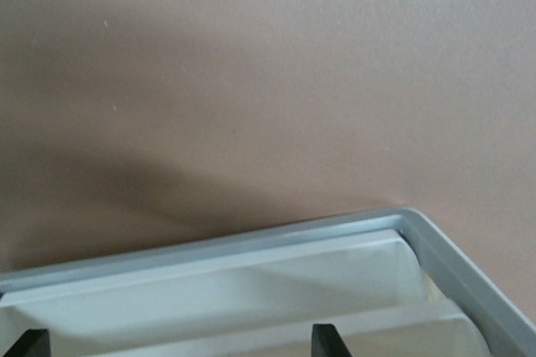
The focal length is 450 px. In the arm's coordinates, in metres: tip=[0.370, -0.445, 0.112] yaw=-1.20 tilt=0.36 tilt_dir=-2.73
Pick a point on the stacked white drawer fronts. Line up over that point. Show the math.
Stacked white drawer fronts: pixel (220, 304)
Spot straight below the gripper: (191, 187)
Error right in the image ≈ 0.017 m
Error up in the image ≈ -0.062 m
Image right, in the arm's axes = (cos(yaw), sin(yaw)) = (cos(-1.20), sin(-1.20)) = (0.362, -0.932)
Image up, in the arm's axes = (-sin(yaw), cos(yaw)) = (0.932, 0.362)
Move = error right × image right + error up × image up = 0.017 × (0.362, -0.932) + (-0.062) × (0.932, 0.362) = (-0.052, -0.038) m
Goal = tip + move = (0.370, -0.445) + (-0.052, -0.038) = (0.318, -0.483) m
Distance to move = √((-0.052)² + (-0.038)²) = 0.064 m
Lined up before moving (within 0.02 m)? 0.064 ≥ 0.02, so no
